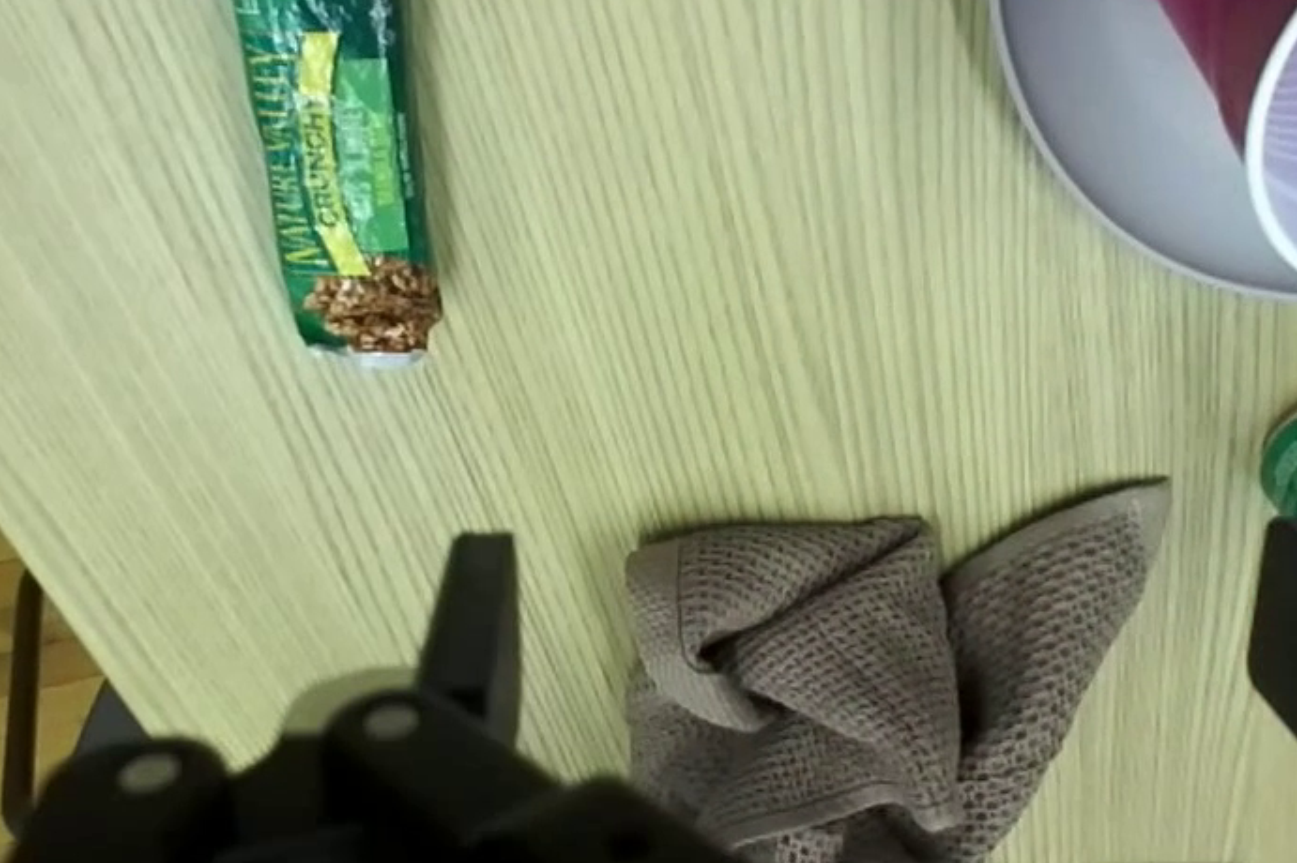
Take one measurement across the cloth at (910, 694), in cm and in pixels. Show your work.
Actual size ≈ 16.0 cm
Edges: (630, 724), (1091, 676)
Apparent size = sqrt((1091 - 630)^2 + (724 - 676)^2) = 463 px
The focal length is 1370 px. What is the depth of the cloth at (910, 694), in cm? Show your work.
Depth = focal length * actual size / apparent size = 1370 * 16.0 / 463 = 47.3 cm
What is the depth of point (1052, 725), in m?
0.46
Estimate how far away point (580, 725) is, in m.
0.52
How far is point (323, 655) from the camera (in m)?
0.49
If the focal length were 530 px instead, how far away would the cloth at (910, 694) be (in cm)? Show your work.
Depth = focal length * actual size / apparent size = 530 * 16.0 / 463 = 18.3 cm
